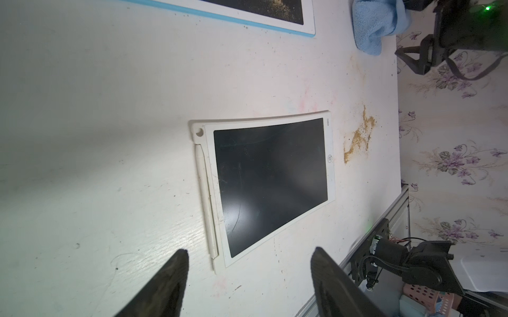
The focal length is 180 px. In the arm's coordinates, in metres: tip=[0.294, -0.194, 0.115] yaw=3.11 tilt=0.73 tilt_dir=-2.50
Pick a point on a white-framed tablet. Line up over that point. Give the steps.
White-framed tablet: pixel (270, 183)
Where the gripper would land: (191, 205)
Offset right in the picture ≈ 0.108 m
Offset up in the picture ≈ 0.009 m
Picture right, in the arm's axes = (cos(yaw), sin(yaw)) = (cos(3.11), sin(3.11)) = (-1.000, 0.032)
Picture up, in the arm's axes = (-sin(yaw), cos(yaw)) = (-0.032, -1.000)
Move = offset right * picture right + offset up * picture up = 0.108 * (-1.000, 0.032) + 0.009 * (-0.032, -1.000) = (-0.108, -0.006) m
Target = tip + move = (0.294, -0.194) + (-0.108, -0.006) = (0.186, -0.200) m
Distance to move = sqrt((-0.108)^2 + (-0.006)^2) = 0.108 m
Lined up before the move (within 0.02 m)? 0.108 >= 0.02, so no
